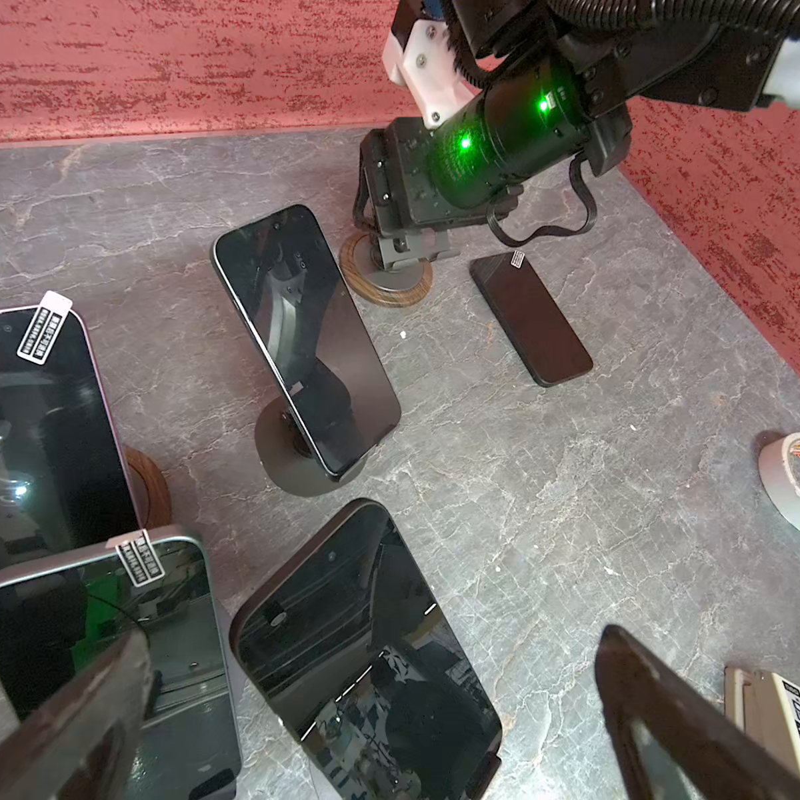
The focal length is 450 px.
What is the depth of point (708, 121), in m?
0.592
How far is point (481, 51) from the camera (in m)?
0.238
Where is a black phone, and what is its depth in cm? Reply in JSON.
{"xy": [363, 658], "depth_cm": 17.3}
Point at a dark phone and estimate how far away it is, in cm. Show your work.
Pixel: (306, 331)
Edge pixels: (254, 221), (371, 447)
Span in pixels = √((371 - 254)² + (447 - 221)²) = 254 px
Physical span ≈ 14.4 cm
Depth = focal length · physical span / span in pixels = 450 · 14.4 / 254 = 25.5 cm
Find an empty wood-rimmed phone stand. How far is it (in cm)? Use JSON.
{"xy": [389, 285], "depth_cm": 42.6}
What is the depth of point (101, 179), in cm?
41.8
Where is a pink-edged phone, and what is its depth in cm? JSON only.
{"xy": [9, 445], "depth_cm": 20.3}
